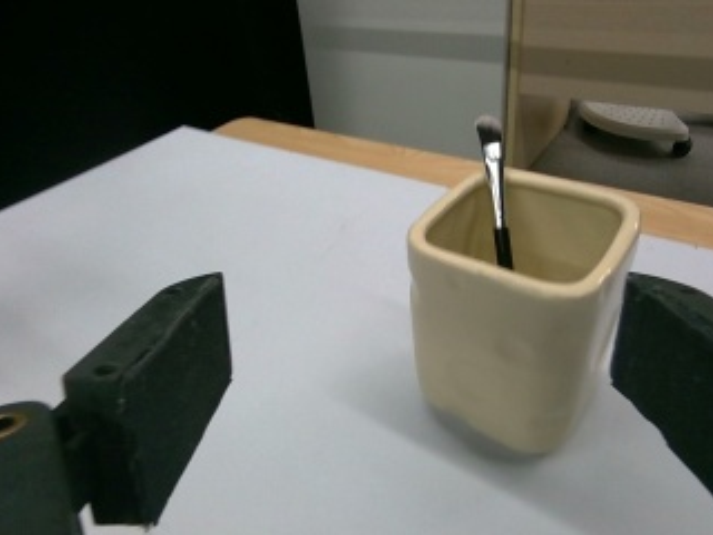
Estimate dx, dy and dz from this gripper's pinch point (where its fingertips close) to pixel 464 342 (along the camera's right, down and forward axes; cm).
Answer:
(3.1, 2.2, 8.6)

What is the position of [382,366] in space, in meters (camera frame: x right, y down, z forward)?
(0.015, 0.058, 0.284)

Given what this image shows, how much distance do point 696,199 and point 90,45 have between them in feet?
5.495

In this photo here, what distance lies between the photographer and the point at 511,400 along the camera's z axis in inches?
7.82

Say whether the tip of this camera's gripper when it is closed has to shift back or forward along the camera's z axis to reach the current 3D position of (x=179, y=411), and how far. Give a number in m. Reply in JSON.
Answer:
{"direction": "back", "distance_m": 0.035}

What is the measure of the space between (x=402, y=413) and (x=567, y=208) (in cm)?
13.3

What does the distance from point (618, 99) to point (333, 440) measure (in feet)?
4.457

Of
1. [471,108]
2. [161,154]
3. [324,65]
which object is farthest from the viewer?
[324,65]

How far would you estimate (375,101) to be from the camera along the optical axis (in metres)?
1.676

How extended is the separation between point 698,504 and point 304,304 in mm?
242

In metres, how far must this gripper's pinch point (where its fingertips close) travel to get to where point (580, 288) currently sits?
0.080

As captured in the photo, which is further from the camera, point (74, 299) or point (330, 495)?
point (74, 299)

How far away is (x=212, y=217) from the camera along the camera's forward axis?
1.488ft

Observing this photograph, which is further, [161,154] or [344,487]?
[161,154]

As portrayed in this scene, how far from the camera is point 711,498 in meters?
0.200

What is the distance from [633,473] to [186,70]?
4.521 feet

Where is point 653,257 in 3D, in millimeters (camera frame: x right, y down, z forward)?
(207, -7, 326)

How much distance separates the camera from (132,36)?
1.169 metres

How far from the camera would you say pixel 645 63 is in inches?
46.43

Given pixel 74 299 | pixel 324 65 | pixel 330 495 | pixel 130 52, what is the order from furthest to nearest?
pixel 324 65, pixel 130 52, pixel 74 299, pixel 330 495

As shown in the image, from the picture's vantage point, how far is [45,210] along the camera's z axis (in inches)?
19.97

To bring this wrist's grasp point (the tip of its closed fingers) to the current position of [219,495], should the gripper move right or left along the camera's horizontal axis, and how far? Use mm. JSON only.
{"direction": "left", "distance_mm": 80}

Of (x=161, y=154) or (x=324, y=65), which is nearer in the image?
(x=161, y=154)

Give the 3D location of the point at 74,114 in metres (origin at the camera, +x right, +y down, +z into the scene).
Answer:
(-0.637, -0.346, 1.117)

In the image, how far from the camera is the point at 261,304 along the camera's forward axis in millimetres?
345

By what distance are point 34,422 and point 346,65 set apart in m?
1.747

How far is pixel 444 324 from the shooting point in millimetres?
200
